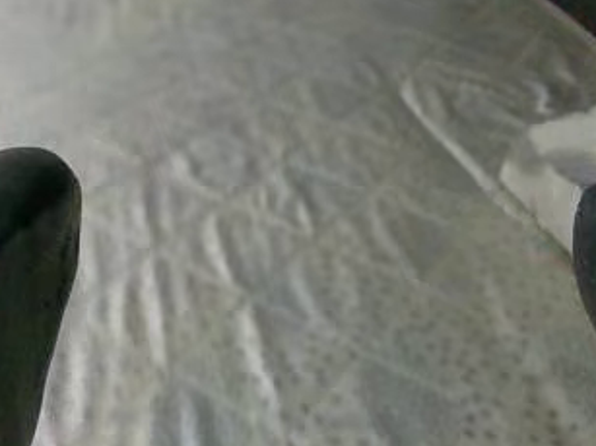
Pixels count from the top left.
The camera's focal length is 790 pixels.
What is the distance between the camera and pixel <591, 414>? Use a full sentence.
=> The z-distance from the camera to pixel <591, 414> is 22.3 inches.
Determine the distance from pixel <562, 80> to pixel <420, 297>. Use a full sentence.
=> Measured point to point, pixel <562, 80> and pixel <420, 297> are 18.2 inches apart.
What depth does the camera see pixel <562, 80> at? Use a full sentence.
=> The range from the camera to pixel <562, 80> is 38.4 inches.
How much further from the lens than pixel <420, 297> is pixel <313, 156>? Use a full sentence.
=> The additional distance from the camera to pixel <313, 156>, beyond pixel <420, 297>, is 6.3 inches.
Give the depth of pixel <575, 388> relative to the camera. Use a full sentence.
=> From the lens, pixel <575, 388> is about 23.0 inches away.
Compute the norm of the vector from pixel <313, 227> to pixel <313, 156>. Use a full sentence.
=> A string stretched from pixel <313, 227> to pixel <313, 156> would measure 4.7 inches.
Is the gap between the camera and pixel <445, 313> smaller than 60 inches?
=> Yes
